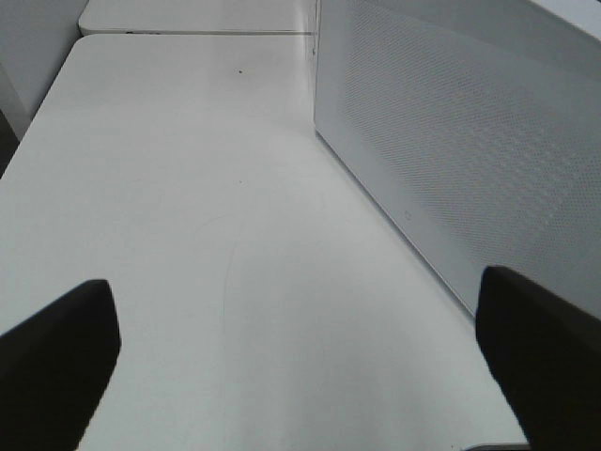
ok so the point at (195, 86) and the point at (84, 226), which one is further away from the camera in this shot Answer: The point at (195, 86)
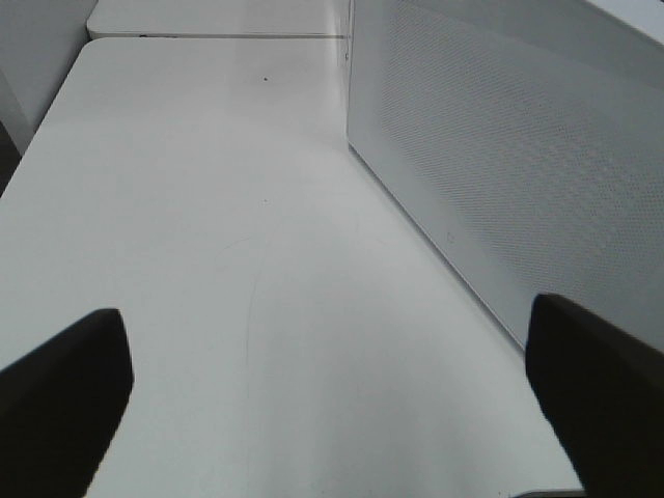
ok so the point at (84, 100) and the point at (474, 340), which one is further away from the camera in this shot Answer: The point at (84, 100)
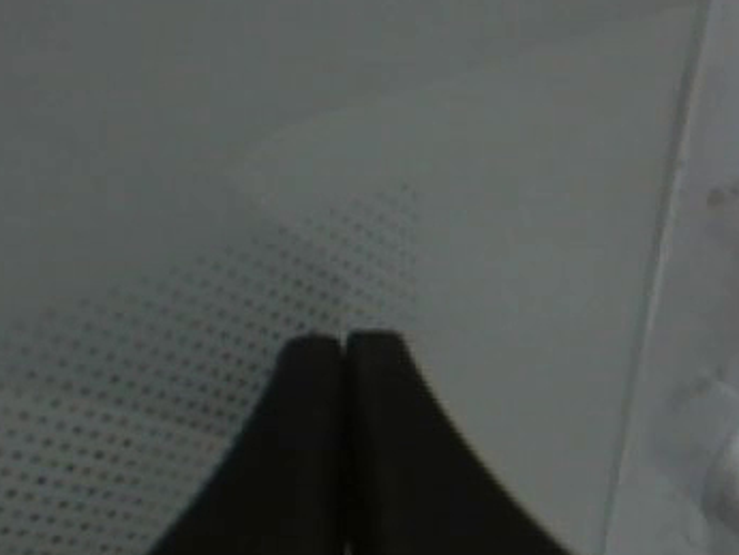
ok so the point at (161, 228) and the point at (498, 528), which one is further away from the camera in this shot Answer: The point at (161, 228)
